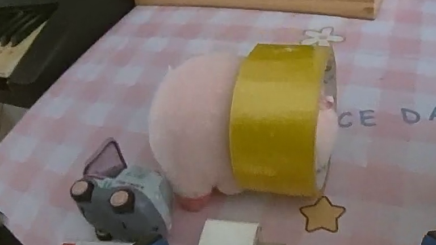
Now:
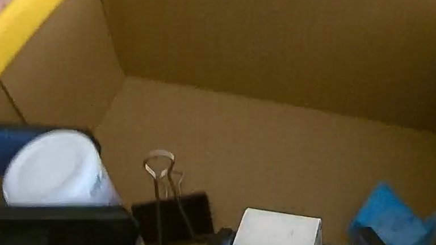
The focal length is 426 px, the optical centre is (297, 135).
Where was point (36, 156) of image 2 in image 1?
out of view
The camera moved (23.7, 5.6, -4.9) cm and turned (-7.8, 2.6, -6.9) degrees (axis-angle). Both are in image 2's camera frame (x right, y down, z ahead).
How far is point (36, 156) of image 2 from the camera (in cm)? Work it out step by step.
Match in image 1: out of view, so can't triangulate
Depth by eye ≈ 10.9 cm
